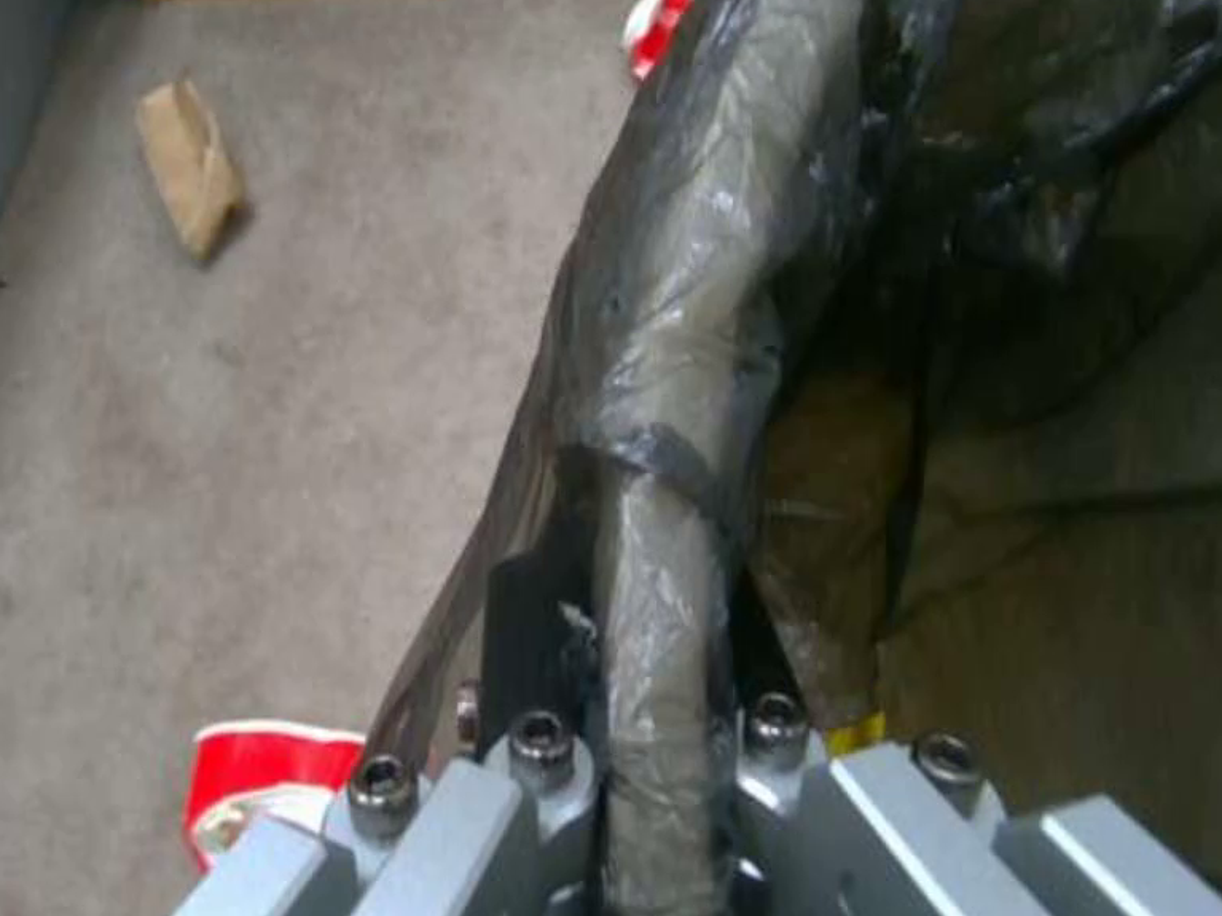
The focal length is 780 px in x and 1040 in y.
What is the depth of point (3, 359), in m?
0.724
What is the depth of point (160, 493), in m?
0.643
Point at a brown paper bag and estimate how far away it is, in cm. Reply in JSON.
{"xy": [198, 180], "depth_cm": 77.4}
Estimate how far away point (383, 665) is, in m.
0.548
